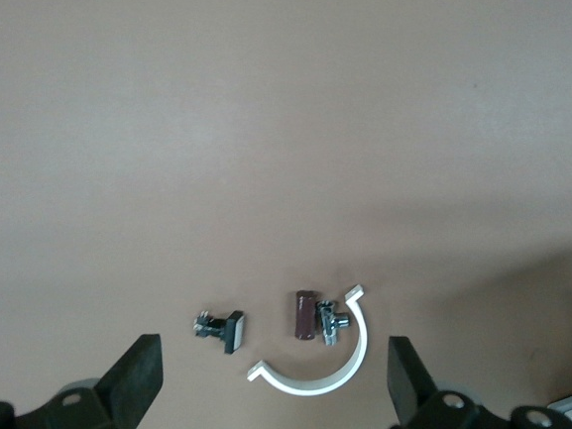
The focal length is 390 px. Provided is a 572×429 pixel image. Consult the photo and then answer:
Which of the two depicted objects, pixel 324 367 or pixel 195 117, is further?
pixel 324 367

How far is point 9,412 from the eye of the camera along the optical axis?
4.47 inches

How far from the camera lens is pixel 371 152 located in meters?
0.503

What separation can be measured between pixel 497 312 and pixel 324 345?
24.5 centimetres

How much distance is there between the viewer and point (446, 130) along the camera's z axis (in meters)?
0.495

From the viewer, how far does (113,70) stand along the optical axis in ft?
1.644

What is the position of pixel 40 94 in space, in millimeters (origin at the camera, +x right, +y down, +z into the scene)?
(-321, -157, 508)

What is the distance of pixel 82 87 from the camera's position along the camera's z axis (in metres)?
0.505

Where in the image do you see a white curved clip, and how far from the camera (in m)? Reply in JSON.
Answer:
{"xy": [320, 378], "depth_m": 0.545}

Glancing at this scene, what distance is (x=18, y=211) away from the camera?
20.87 inches

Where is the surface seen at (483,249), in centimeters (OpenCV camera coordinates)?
(27.0, 4.7, 51.4)

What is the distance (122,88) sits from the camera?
19.82 inches

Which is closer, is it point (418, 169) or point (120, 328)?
point (418, 169)

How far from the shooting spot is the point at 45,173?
0.522m

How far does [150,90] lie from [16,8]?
7.65 inches

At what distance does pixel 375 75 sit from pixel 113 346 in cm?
51.7

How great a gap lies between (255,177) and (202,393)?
0.320 metres
